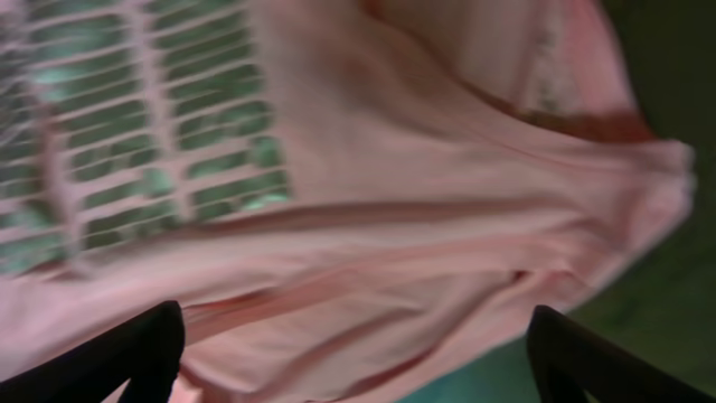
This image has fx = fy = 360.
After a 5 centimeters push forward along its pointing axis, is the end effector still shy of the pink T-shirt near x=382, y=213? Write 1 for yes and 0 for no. 1
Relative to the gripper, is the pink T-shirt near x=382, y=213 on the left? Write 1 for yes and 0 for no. 0
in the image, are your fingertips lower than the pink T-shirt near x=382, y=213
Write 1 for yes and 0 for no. 1
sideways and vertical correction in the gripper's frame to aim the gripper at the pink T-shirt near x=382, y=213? right by 1.5 centimeters, then down by 2.6 centimeters
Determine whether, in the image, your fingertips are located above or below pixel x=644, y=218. below
